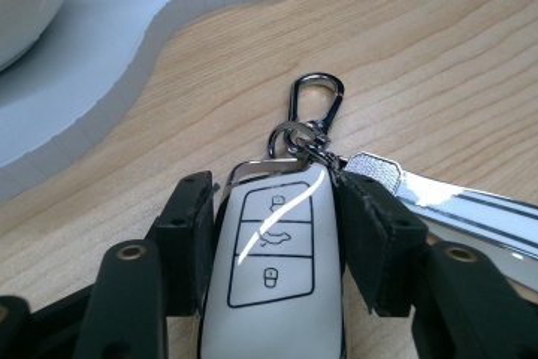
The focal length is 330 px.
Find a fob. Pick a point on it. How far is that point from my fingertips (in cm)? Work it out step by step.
Where the fingertips would meet: at (271, 201), depth: about 11.4 cm
Fob: at (272, 308), depth: about 7.6 cm
Ahead = object depth - fingertip depth = 7.6 - 11.4 = -3.8 cm
Right of the fingertips: about -0.3 cm
Down from the fingertips: about 2.3 cm
Distance = sqrt(ahead^2 + right^2 + down^2) = sqrt((-3.8)^2 + (-0.3)^2 + 2.3^2) = 4.5 cm
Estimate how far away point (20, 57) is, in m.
0.130
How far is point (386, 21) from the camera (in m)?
0.161
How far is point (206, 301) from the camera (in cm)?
8.0
